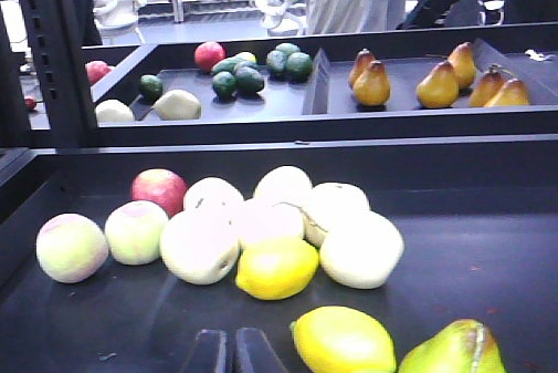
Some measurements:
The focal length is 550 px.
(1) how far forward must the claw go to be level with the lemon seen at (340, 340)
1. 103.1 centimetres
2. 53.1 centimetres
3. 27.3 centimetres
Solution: 3. 27.3 centimetres
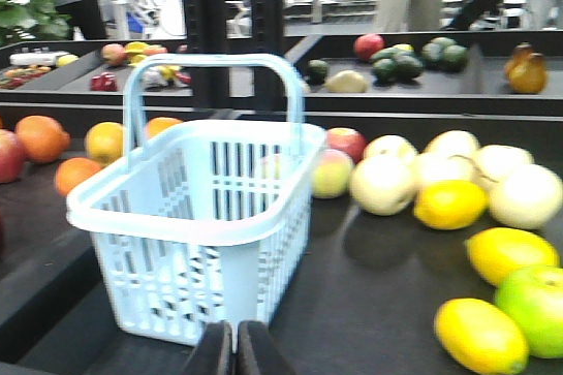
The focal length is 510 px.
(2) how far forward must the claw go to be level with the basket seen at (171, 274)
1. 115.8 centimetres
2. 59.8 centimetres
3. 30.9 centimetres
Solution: 3. 30.9 centimetres
